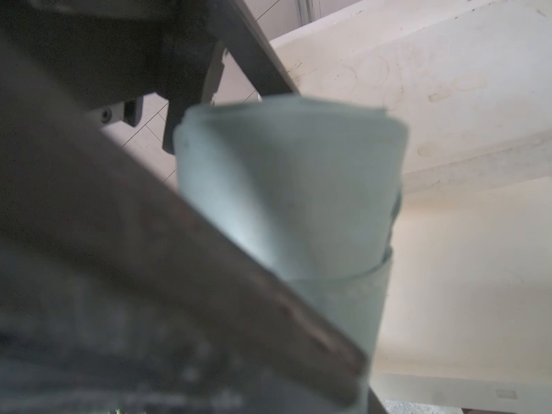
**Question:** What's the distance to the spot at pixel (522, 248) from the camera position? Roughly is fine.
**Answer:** About 0.20 m

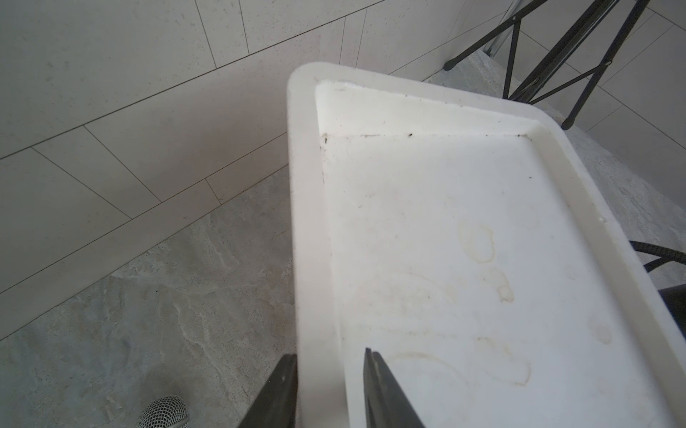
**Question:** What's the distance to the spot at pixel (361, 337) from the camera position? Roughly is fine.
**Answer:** About 0.11 m

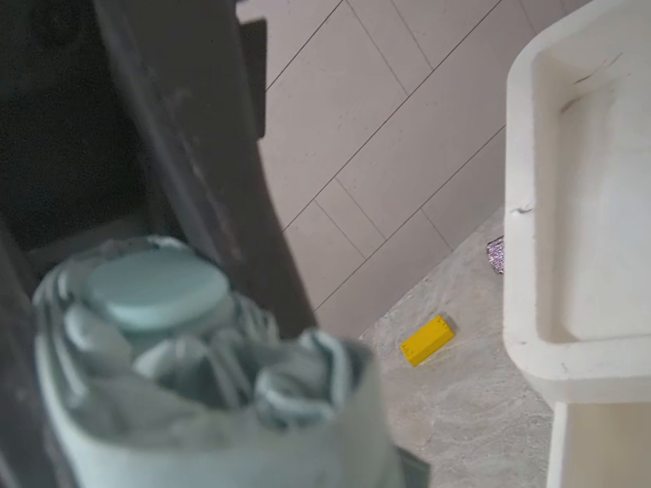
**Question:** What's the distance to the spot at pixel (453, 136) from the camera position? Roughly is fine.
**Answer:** About 0.67 m

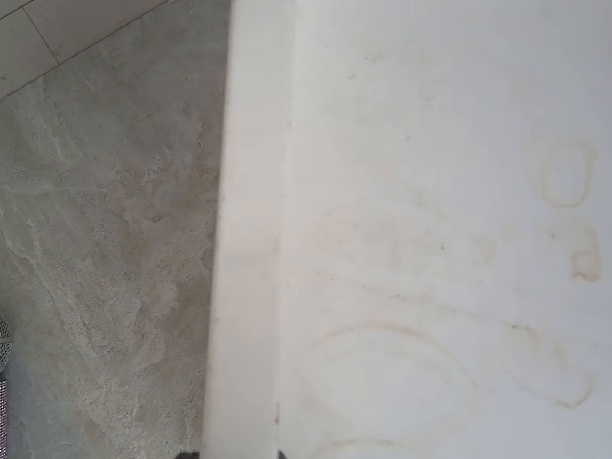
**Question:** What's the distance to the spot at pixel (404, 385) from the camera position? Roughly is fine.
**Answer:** About 0.11 m

